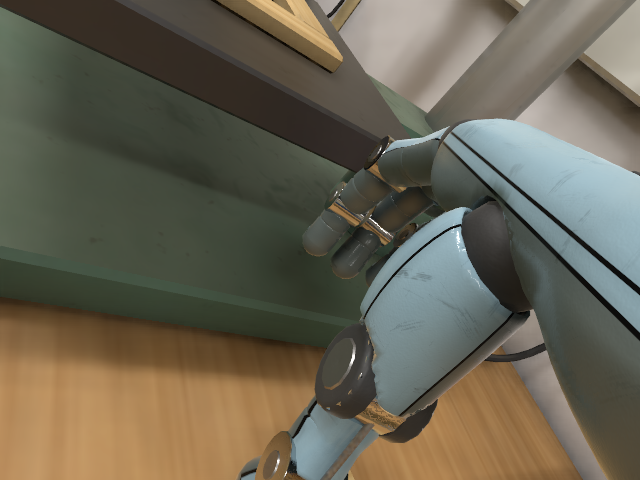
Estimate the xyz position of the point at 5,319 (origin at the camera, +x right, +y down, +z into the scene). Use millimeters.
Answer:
(-154, 39, 249)

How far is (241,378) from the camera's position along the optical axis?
1.041ft

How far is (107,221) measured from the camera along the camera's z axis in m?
0.287

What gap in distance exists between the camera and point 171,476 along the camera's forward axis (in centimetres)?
24.7

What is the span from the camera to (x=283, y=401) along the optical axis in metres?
0.326

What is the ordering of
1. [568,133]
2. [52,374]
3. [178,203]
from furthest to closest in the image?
1. [568,133]
2. [178,203]
3. [52,374]

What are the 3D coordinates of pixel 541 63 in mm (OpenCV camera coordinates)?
(172, -137, 394)

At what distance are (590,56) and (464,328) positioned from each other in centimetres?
58.9

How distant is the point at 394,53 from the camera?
89.8cm

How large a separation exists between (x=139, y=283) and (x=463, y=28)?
0.699 metres

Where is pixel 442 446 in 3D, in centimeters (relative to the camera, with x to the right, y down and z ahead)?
(9.6, 16.2, 39.8)

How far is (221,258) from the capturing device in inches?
12.92

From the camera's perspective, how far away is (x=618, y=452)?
0.063 meters

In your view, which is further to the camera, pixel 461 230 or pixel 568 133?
pixel 568 133

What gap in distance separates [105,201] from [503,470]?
37.8 centimetres

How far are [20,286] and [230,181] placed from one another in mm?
183

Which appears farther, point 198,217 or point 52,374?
point 198,217

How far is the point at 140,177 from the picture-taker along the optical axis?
333mm

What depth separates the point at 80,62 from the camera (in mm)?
383

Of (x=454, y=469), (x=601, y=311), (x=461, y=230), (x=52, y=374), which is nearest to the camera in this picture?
(x=601, y=311)

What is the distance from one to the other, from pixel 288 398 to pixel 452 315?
247 millimetres

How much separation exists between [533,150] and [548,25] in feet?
1.097

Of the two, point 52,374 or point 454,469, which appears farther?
point 454,469
